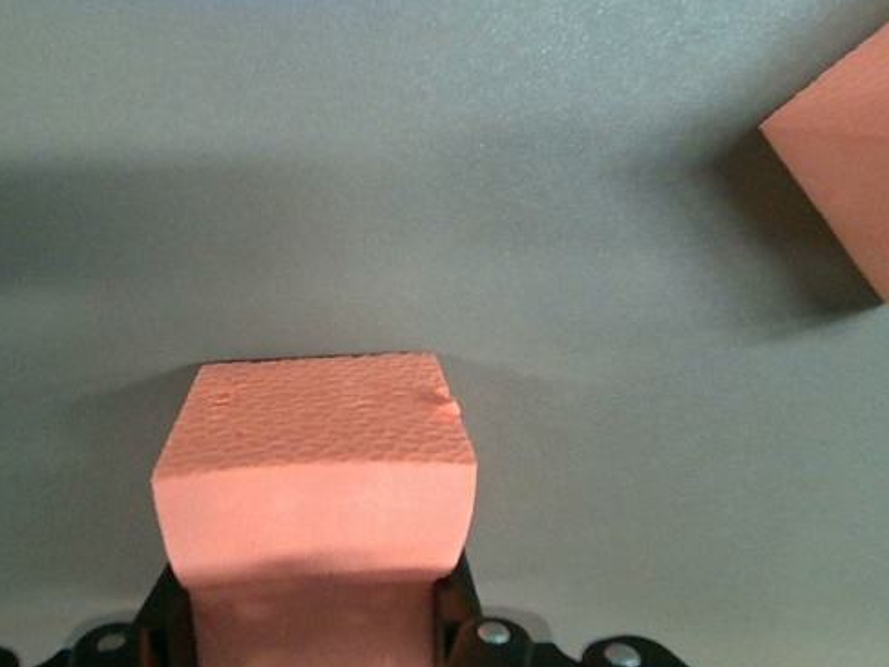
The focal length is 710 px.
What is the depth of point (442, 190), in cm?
17.2
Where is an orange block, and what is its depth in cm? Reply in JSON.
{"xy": [316, 479], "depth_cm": 12.4}
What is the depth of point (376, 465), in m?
0.12
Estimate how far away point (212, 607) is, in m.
0.13
